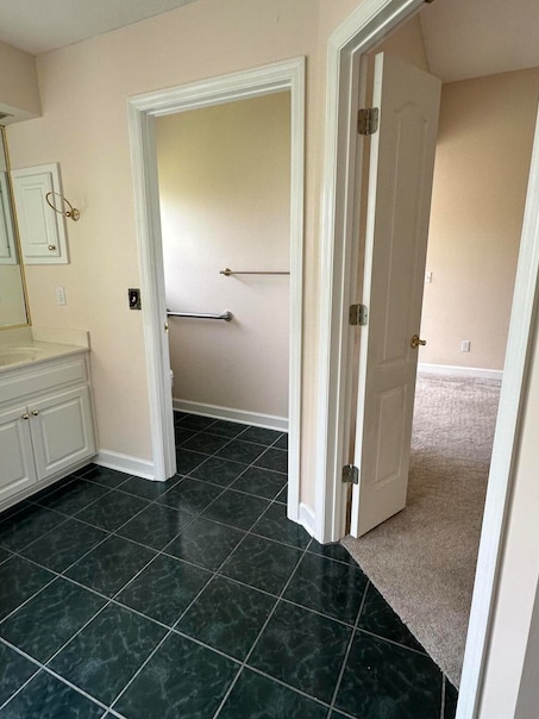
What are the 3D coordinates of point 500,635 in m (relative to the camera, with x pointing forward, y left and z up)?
(1.05, -0.56, -0.67)

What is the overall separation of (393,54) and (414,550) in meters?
2.50

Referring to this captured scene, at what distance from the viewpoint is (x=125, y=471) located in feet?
8.86

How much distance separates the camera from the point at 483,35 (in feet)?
9.15

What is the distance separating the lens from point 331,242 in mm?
1691

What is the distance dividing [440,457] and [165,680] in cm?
216

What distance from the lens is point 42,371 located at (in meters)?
2.34

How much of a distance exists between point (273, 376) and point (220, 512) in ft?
4.08

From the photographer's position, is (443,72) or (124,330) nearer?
(124,330)

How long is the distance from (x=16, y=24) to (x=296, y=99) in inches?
59.6

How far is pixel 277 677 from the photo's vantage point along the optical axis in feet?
4.58

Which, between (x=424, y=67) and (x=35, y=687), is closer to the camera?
(x=35, y=687)

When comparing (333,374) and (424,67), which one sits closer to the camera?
(333,374)

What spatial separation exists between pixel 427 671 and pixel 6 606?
63.2 inches

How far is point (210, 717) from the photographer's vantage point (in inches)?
50.3

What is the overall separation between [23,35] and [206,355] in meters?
2.29

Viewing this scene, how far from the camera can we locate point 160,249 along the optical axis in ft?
7.63

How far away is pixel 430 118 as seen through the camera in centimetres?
181

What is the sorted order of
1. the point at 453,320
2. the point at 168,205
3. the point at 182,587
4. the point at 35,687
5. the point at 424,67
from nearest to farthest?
the point at 35,687 < the point at 182,587 < the point at 424,67 < the point at 168,205 < the point at 453,320

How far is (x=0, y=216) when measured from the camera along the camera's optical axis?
254cm

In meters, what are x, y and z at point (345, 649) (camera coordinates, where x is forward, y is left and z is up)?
(1.50, -0.27, -1.02)

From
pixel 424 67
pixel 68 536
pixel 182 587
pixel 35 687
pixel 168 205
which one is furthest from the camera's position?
pixel 168 205

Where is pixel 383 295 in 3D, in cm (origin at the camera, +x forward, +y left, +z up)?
(179, -49, 27)
